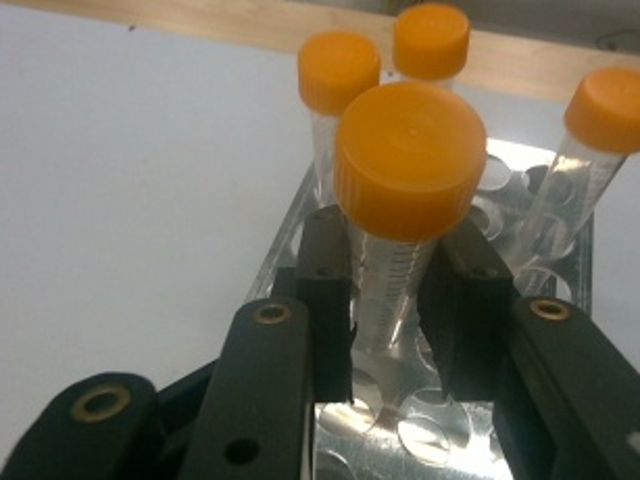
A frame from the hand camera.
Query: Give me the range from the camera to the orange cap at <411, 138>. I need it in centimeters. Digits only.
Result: 6
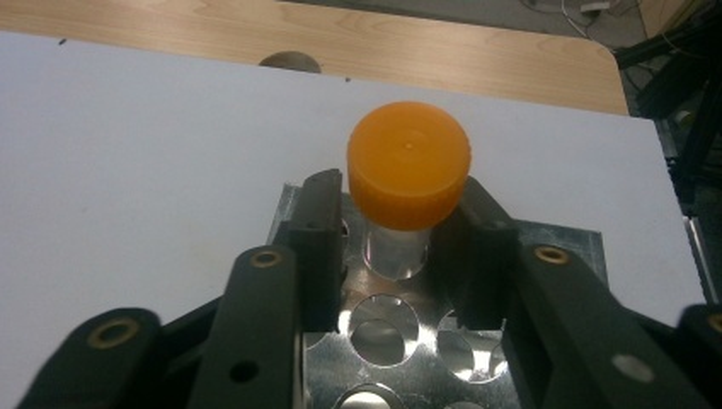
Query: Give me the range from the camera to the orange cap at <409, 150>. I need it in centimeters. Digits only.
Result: 6
